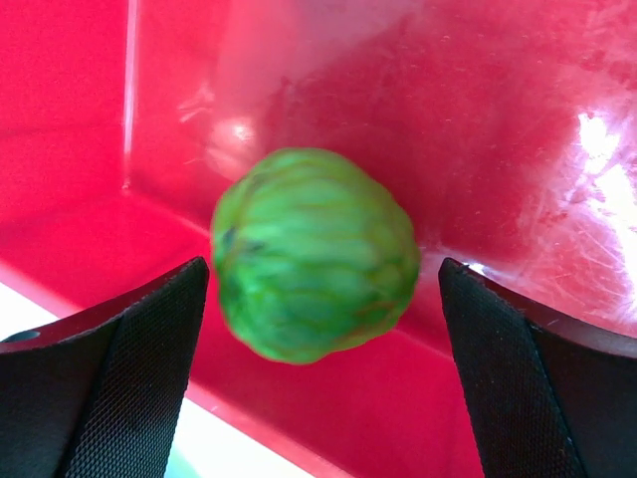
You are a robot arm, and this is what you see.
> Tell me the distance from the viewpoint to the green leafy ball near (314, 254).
roughly 11.8 centimetres
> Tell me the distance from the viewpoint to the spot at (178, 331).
roughly 12.1 centimetres
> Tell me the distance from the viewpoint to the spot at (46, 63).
roughly 15.3 centimetres
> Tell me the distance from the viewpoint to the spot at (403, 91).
roughly 14.5 centimetres
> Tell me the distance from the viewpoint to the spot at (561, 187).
roughly 13.7 centimetres
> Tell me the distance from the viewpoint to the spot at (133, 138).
roughly 19.8 centimetres
